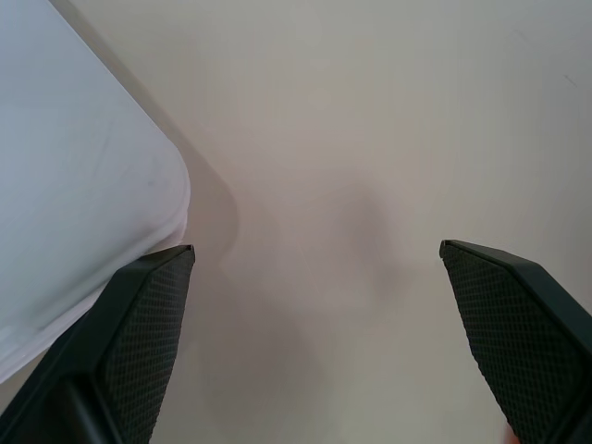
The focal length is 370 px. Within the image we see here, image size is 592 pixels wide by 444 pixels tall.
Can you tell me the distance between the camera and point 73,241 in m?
0.083

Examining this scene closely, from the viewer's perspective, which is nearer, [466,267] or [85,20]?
[466,267]

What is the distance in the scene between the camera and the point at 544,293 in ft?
0.214

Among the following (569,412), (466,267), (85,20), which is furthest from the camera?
(85,20)

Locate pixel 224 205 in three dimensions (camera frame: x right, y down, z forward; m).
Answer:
(-0.022, -0.005, 0.119)

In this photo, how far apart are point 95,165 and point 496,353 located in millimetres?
102

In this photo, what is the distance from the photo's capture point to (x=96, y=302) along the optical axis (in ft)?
0.211

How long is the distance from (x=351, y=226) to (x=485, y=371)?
6.2cm

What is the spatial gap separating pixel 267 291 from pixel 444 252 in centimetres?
5.3

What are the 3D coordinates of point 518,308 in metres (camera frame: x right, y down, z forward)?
(0.043, 0.017, 0.069)

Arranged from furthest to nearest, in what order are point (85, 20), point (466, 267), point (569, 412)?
1. point (85, 20)
2. point (466, 267)
3. point (569, 412)

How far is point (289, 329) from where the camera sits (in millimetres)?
112

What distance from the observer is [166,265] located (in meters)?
0.079

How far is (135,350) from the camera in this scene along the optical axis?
64 millimetres

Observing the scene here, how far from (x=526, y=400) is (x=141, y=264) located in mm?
79

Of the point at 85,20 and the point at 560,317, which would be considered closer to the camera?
the point at 560,317

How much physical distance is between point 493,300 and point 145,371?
71mm

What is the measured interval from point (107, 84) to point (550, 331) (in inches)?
4.71

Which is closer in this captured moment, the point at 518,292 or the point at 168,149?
the point at 518,292

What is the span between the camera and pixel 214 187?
0.119 m

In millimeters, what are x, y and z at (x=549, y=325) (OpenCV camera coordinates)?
(44, 18, 61)

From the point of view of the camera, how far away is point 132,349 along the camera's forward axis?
0.062m

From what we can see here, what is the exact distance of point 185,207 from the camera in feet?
0.330
